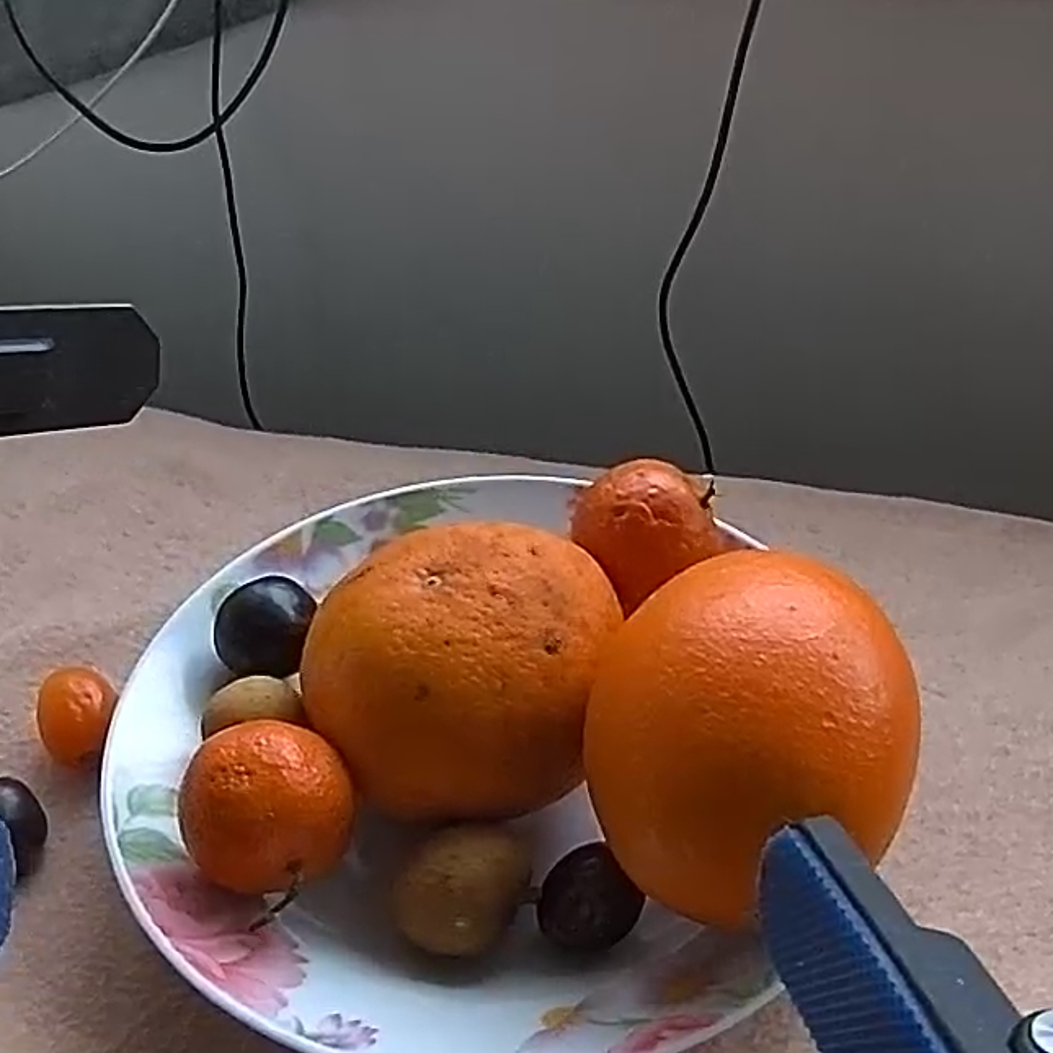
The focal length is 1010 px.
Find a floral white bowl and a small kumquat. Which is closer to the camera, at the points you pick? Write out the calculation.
Floral white bowl: at (472, 1044), depth ≈ 16.5 cm
Small kumquat: at (75, 714), depth ≈ 25.5 cm
Comparison: 16.5 < 25.5
Closer to the camera: floral white bowl
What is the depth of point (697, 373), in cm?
45.2
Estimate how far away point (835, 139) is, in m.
0.366
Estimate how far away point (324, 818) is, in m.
0.193
